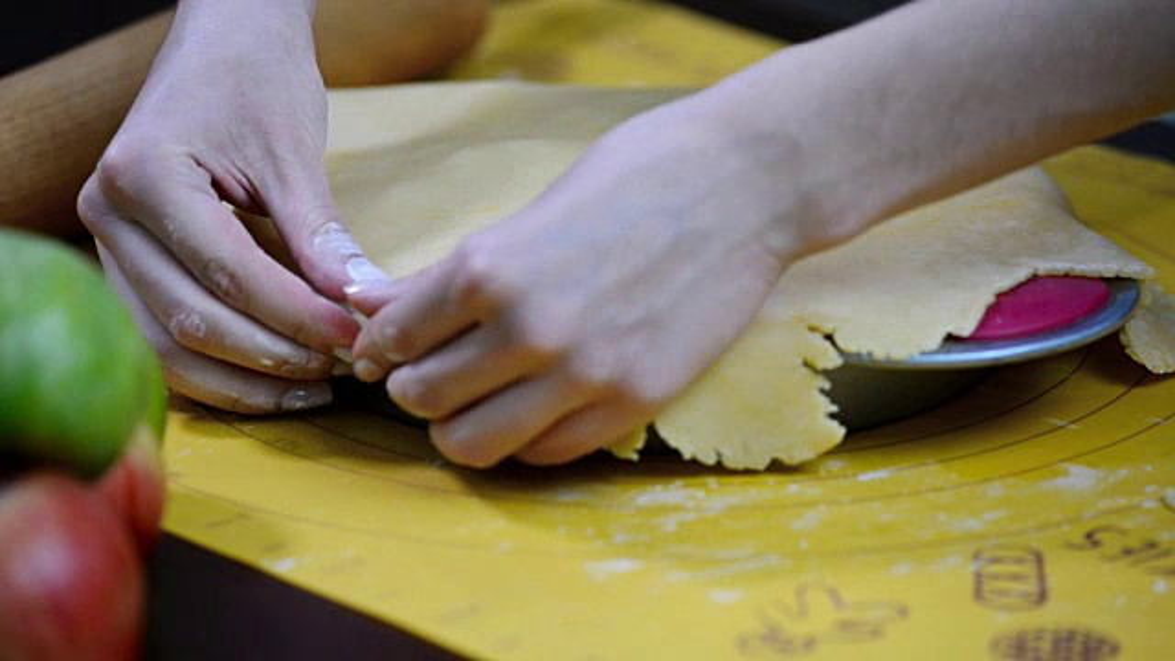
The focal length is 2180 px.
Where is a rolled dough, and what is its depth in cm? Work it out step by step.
Location: (812, 311)
Edge pixels: (327, 156), (1164, 362)
Apparent span = √((1164 − 327)² + (362 − 156)²) = 862 px
Physical span ≈ 28.0 cm
Depth = focal length × physical span ÷ apparent span = 2180 × 28.0 ÷ 862 = 70.8 cm
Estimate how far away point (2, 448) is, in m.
0.524
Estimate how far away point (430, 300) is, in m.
0.631
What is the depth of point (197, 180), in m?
0.697
